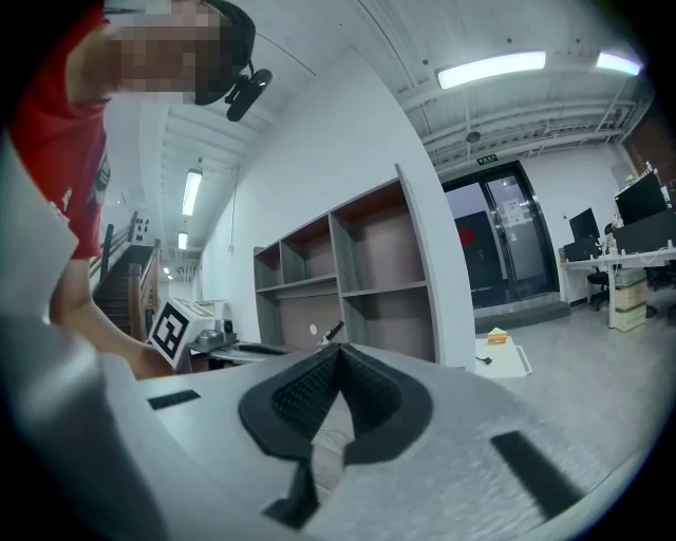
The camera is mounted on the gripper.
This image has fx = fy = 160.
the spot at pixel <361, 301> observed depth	21.4 inches
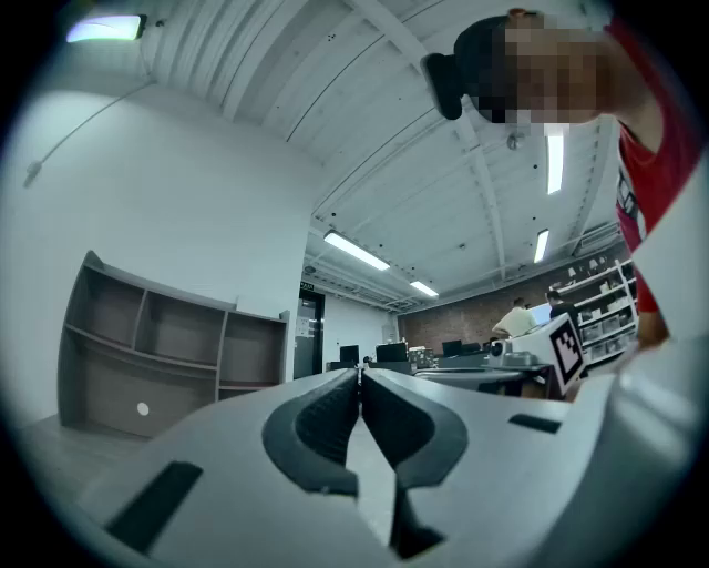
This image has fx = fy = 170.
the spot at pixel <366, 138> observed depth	50.2 inches
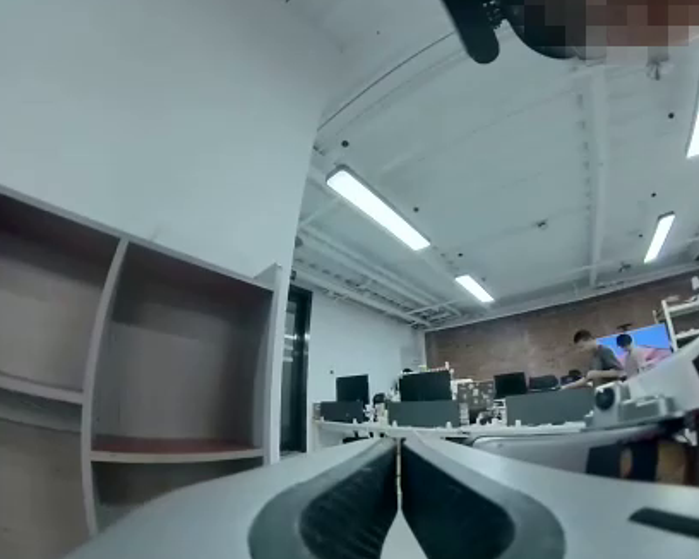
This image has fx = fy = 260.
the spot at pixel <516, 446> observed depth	3.6 inches
